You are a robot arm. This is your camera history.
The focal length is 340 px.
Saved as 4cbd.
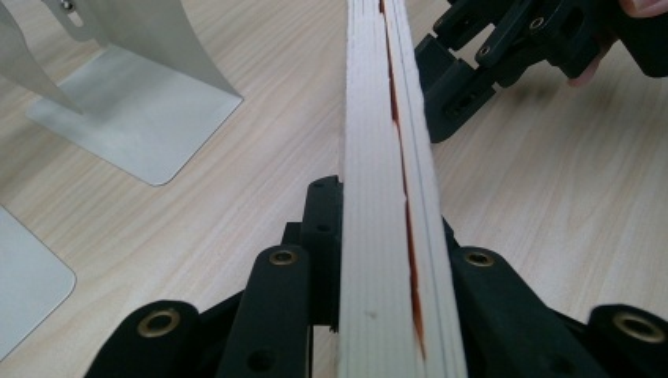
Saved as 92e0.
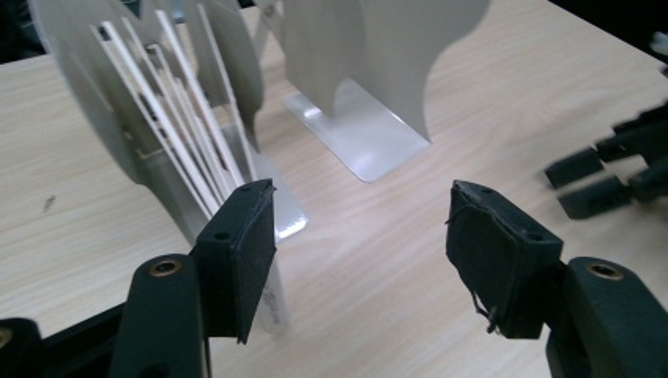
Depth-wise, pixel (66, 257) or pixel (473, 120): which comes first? Pixel (66, 257).
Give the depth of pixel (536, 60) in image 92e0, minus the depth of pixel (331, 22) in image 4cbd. 5.7 inches.
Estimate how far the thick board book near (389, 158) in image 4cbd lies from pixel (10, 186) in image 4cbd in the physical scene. ~9.8 inches.
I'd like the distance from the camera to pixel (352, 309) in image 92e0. ~9.4 inches.
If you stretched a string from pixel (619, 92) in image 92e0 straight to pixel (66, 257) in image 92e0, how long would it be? ~22.8 inches.
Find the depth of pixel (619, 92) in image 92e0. ~15.8 inches.
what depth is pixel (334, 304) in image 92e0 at ~9.4 inches.
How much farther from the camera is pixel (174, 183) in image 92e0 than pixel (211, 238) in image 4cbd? 3.9 inches.
